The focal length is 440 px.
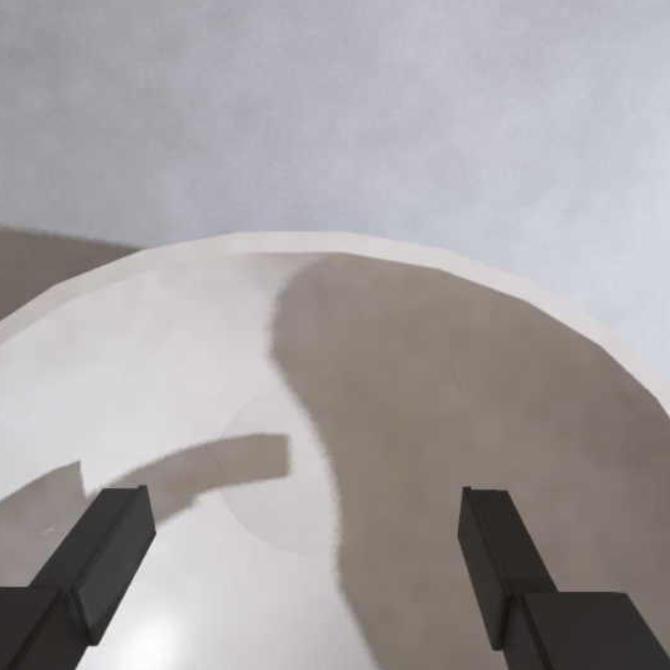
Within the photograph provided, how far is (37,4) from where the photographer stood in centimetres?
10.8

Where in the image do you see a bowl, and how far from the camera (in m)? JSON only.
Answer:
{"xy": [328, 459], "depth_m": 0.146}

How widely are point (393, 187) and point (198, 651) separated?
16.1 centimetres

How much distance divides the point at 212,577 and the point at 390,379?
9.6 cm

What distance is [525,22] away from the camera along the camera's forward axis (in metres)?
0.106

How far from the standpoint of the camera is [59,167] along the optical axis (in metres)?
0.120

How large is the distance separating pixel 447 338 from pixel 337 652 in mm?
123

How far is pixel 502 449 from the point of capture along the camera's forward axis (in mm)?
131

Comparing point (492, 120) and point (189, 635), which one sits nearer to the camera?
point (492, 120)

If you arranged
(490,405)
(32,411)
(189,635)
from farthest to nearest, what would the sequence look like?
(189,635)
(490,405)
(32,411)

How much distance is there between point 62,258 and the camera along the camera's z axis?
0.129 m

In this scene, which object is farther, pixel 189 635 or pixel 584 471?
pixel 189 635

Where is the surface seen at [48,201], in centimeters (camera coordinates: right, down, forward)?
(-7.9, -3.7, 12.3)

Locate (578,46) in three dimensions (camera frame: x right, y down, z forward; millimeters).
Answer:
(59, -70, 108)

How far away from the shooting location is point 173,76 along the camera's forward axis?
11.2 cm

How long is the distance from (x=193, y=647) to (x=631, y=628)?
13.5cm

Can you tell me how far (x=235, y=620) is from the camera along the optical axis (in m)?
0.154

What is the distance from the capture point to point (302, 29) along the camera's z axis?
4.25 inches
